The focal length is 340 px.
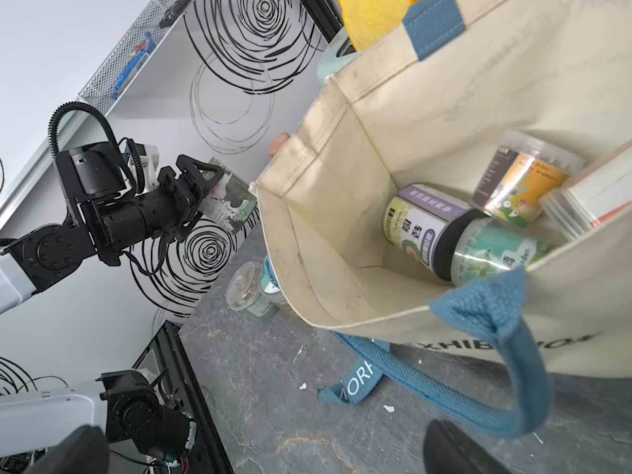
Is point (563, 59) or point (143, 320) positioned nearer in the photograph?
point (563, 59)

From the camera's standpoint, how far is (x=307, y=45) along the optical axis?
796 mm

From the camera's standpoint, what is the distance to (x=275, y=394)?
447 mm

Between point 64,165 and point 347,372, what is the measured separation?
399 mm

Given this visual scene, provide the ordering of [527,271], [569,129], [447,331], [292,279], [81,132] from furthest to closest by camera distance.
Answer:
[81,132] → [569,129] → [292,279] → [447,331] → [527,271]

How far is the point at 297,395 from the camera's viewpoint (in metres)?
0.426

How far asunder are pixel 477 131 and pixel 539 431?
24.2cm

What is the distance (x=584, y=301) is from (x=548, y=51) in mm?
237

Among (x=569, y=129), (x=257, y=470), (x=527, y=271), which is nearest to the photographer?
(x=527, y=271)

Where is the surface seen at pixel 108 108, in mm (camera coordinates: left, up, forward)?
(350, 201, 528)

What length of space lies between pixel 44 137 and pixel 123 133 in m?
0.134

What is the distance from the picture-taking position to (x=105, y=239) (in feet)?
1.249

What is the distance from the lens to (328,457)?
36.0 centimetres

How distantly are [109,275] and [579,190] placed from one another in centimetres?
73.9

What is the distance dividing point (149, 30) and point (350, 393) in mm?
602

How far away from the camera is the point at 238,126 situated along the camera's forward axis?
0.746 meters

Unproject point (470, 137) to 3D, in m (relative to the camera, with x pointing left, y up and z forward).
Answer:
(-0.145, 0.089, 0.360)

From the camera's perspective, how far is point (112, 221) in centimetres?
38.1

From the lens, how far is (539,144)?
1.022 feet

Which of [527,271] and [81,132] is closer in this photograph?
[527,271]

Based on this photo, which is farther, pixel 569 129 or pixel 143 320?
pixel 143 320

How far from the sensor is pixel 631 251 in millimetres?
131

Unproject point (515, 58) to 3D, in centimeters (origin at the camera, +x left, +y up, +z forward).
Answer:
(-15.8, 13.5, 31.0)
